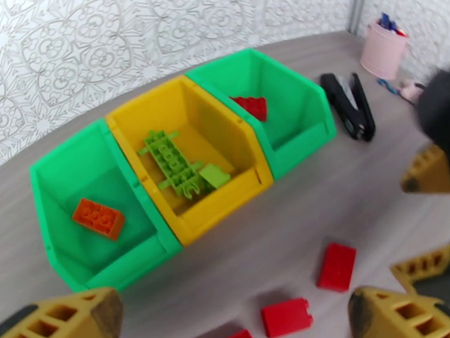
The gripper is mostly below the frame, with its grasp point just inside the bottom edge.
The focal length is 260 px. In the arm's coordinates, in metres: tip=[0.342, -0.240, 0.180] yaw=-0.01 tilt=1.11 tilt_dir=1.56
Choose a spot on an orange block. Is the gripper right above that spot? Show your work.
Orange block: pixel (104, 220)
Going straight down, the gripper lands at: (232, 329)
Gap right in the image ≈ -0.148 m
Gap up in the image ≈ 0.112 m
Image right, in the arm's axes = (cos(yaw), sin(yaw)) = (cos(-0.01), sin(-0.01)) = (1.000, -0.010)
Image up, in the arm's axes = (-sin(yaw), cos(yaw)) = (0.010, 1.000)
Move = gap right · image right + gap up · image up = -0.148 · (1.000, -0.010) + 0.112 · (0.010, 1.000) = (-0.147, 0.113) m
Goal = tip + move = (0.342, -0.240) + (-0.147, 0.113) = (0.195, -0.127) m
Distance to move = √((-0.147)² + 0.113²) = 0.185 m
Lined up (within 0.02 m)? 0.185 ≥ 0.02, so no
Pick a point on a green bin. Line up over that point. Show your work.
Green bin: pixel (291, 93)
Going straight down, the gripper lands at: (232, 329)
Gap right in the image ≈ 0.086 m
Gap up in the image ≈ 0.286 m
Image right, in the arm's axes = (cos(yaw), sin(yaw)) = (cos(-0.01), sin(-0.01)) = (1.000, -0.010)
Image up, in the arm's axes = (-sin(yaw), cos(yaw)) = (0.010, 1.000)
Move = gap right · image right + gap up · image up = 0.086 · (1.000, -0.010) + 0.286 · (0.010, 1.000) = (0.089, 0.285) m
Goal = tip + move = (0.342, -0.240) + (0.089, 0.285) = (0.431, 0.045) m
Distance to move = √(0.089² + 0.285²) = 0.299 m
Lined up already (within 0.02 m)? 0.299 ≥ 0.02, so no
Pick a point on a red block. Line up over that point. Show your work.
Red block: pixel (336, 273)
Going straight down, the gripper lands at: (232, 329)
Gap right in the image ≈ 0.108 m
Gap up in the image ≈ 0.049 m
Image right, in the arm's axes = (cos(yaw), sin(yaw)) = (cos(-0.01), sin(-0.01)) = (1.000, -0.010)
Image up, in the arm's axes = (-sin(yaw), cos(yaw)) = (0.010, 1.000)
Move = gap right · image right + gap up · image up = 0.108 · (1.000, -0.010) + 0.049 · (0.010, 1.000) = (0.108, 0.048) m
Goal = tip + move = (0.342, -0.240) + (0.108, 0.048) = (0.450, -0.192) m
Distance to move = √(0.108² + 0.048²) = 0.118 m
Lined up already (within 0.02 m)? 0.118 ≥ 0.02, so no
